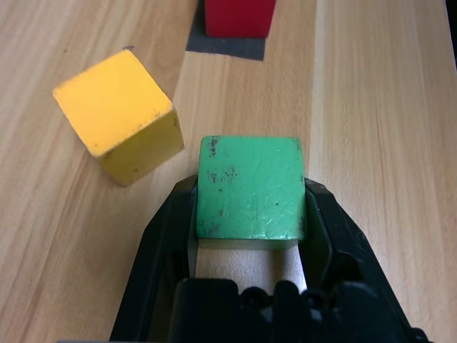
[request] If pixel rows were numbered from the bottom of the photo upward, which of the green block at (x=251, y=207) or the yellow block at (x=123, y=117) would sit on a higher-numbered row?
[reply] The yellow block.
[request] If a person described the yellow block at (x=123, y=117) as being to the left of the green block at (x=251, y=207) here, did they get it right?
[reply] Yes.
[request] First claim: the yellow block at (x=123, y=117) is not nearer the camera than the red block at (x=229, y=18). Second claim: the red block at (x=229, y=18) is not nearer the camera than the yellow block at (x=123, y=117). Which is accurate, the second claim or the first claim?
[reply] The second claim.
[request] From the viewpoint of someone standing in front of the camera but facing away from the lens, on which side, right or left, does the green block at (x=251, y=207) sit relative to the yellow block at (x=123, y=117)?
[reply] Right.
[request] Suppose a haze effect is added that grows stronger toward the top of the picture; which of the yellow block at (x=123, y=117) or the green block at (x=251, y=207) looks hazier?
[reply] The yellow block.
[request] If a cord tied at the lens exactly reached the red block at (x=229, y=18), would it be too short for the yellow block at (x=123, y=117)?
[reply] No.
